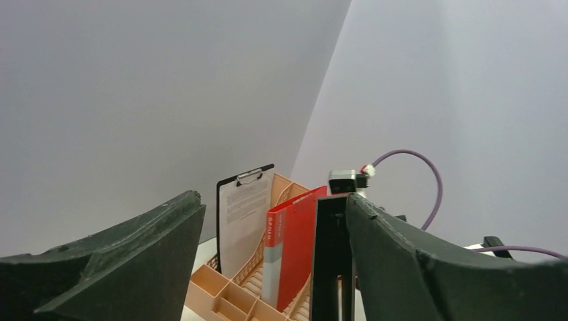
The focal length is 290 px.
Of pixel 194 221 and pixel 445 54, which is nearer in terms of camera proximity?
pixel 194 221

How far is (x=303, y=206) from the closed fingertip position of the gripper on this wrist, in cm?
57.4

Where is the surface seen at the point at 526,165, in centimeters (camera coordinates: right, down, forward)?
(64.8, 0.3, 75.9)

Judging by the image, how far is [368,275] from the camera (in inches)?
4.24

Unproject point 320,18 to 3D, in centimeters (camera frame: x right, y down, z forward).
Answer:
(11.7, -44.9, 88.6)

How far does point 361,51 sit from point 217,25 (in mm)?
532

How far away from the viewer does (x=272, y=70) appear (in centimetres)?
83.4

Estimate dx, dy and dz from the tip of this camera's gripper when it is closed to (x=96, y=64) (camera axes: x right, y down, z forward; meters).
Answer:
(-0.318, -0.190, 0.347)

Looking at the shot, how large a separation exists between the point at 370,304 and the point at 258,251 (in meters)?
0.826

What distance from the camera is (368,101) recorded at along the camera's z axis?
0.980 meters

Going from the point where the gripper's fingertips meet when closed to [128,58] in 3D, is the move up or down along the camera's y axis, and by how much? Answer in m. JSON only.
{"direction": "up", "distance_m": 0.213}

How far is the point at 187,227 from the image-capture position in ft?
0.407

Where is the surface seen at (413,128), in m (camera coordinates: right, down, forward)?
(0.413, -0.114, 0.907)

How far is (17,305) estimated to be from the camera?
51 millimetres

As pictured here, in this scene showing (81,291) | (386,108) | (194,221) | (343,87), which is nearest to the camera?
(81,291)

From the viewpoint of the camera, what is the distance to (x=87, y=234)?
2.087 ft

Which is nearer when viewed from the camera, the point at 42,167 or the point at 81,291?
the point at 81,291

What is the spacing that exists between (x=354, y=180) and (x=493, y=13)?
0.681 metres

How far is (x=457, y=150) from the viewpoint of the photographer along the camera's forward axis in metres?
0.846

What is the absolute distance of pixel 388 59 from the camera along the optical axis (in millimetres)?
920

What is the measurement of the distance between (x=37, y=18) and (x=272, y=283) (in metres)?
0.655

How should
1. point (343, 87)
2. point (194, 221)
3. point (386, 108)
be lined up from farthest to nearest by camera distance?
point (343, 87), point (386, 108), point (194, 221)

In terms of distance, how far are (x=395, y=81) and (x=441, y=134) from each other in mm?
216

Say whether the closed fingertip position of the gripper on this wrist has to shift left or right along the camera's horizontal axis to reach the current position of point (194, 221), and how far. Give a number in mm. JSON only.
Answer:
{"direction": "left", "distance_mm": 35}

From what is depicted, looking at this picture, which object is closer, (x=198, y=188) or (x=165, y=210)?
(x=165, y=210)

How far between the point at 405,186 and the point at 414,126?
0.655ft

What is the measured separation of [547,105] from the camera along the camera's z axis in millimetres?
715
